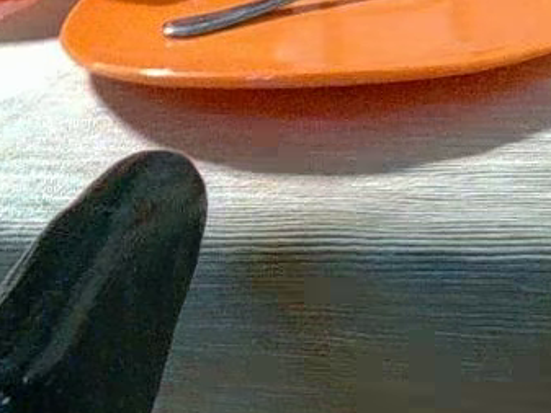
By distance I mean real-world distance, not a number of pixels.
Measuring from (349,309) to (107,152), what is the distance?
0.074 metres

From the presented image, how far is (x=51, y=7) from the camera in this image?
30.5 centimetres

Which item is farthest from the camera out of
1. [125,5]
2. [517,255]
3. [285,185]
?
[125,5]

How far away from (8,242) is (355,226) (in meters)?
0.070

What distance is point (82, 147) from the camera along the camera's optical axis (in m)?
0.170

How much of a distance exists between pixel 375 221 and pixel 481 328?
27 millimetres

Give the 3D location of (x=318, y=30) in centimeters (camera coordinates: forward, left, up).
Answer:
(21.6, -1.4, 5.9)

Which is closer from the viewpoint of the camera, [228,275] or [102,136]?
[228,275]

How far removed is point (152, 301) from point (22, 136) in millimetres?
114

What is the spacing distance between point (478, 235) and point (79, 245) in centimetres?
7.1

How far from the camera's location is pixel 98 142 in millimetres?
171

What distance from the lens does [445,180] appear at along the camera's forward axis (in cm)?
13.3

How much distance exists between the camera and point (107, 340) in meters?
0.072

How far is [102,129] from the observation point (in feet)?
0.584

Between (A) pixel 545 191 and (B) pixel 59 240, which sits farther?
(A) pixel 545 191

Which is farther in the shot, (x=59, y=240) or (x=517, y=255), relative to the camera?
(x=517, y=255)

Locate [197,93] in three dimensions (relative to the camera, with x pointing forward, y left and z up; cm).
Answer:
(18.9, 2.2, 3.2)

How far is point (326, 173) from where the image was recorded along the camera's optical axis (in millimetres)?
142

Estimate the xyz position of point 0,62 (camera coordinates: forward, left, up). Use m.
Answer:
(0.243, 0.096, 0.051)

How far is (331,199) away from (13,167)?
0.080m

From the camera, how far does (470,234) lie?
0.383ft

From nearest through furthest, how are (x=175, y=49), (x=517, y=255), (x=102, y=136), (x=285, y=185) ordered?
(x=517, y=255) < (x=285, y=185) < (x=102, y=136) < (x=175, y=49)

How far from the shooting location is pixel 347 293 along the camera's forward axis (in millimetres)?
123
